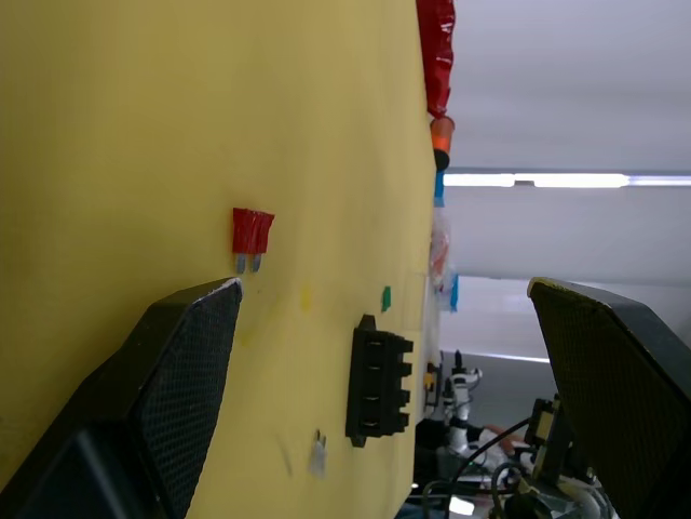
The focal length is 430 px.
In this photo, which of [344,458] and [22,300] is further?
[344,458]

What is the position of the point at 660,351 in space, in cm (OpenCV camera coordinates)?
(4.7, 1.4, 6.1)

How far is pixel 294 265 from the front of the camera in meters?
0.153

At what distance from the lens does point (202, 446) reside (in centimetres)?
7.5

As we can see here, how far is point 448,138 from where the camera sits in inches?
29.40

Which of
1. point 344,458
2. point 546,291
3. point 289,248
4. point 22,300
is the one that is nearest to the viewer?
point 22,300

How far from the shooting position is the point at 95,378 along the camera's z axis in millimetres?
61

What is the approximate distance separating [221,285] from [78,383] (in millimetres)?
30

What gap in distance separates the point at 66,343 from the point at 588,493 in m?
0.312

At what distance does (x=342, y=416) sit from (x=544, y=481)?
147 mm

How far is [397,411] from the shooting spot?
0.843ft

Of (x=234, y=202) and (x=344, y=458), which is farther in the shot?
(x=344, y=458)

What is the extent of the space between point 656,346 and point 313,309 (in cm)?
12.9

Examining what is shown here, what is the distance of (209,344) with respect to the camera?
0.078 m

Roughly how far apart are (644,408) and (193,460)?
71 mm

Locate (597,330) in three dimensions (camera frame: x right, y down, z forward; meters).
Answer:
(0.044, 0.013, 0.072)

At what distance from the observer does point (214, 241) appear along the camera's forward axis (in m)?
0.103

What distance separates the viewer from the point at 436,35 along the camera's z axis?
0.602 meters

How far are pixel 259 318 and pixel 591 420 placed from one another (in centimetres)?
8.8

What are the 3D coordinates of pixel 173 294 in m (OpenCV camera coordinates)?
(-0.032, 0.007, 0.080)

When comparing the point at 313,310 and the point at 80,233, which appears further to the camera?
the point at 313,310

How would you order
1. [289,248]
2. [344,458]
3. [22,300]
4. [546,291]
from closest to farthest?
[22,300] → [546,291] → [289,248] → [344,458]

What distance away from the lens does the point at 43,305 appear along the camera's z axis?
62 mm
